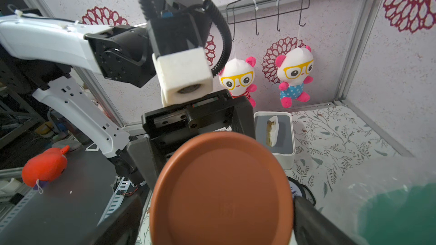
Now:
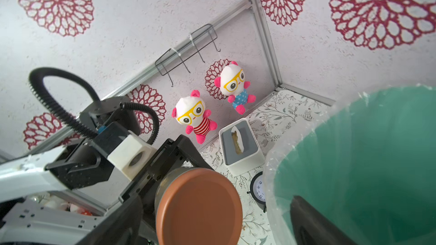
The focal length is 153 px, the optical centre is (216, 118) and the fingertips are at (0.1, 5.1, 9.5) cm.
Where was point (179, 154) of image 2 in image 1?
[227, 116]
